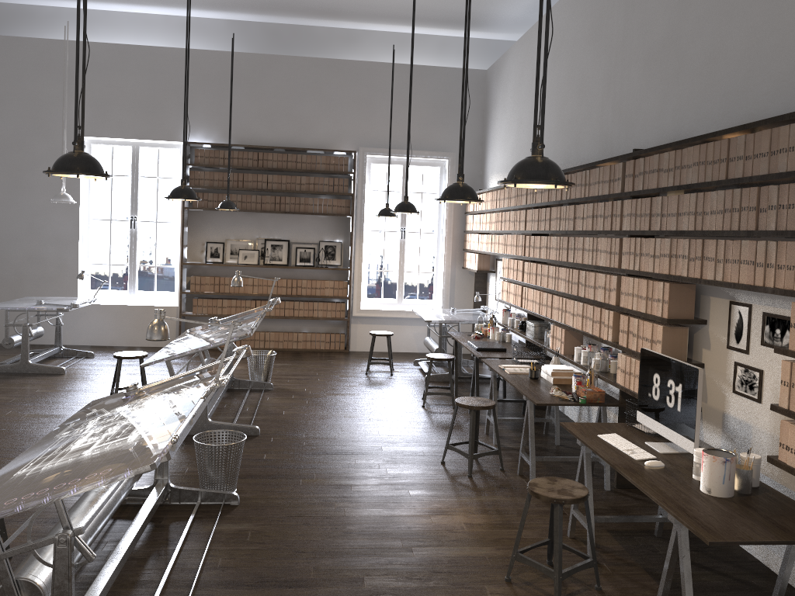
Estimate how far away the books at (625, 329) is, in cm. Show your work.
Opposite edges: (628, 315), (625, 347)
True size ≈ 22.8 cm
Apparent size = sqrt((628 - 625)^2 + (347 - 315)^2) = 32 px
Focal length ≈ 690 px
Distance from the camera = focal length * true size / apparent size = 690 * 22.8 / 32 = 491.6 cm
